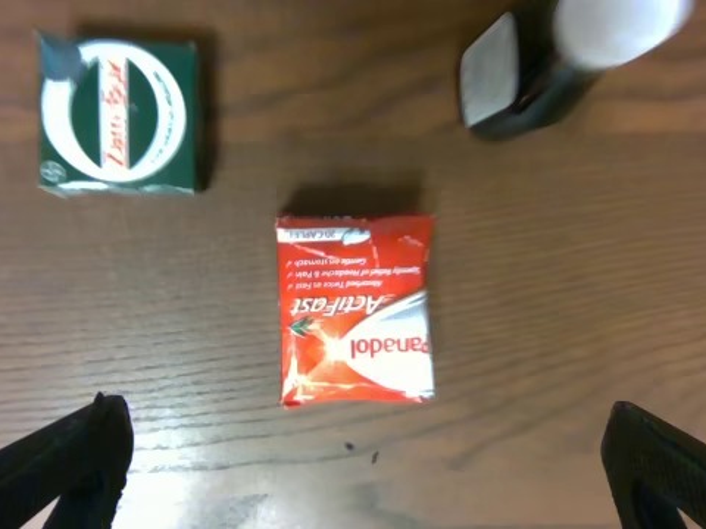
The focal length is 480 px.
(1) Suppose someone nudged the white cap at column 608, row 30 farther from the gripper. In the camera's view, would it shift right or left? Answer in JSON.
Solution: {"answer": "right"}
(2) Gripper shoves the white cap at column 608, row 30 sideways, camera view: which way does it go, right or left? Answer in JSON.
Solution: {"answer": "right"}
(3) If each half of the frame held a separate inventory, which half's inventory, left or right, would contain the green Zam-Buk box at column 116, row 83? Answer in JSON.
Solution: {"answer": "left"}
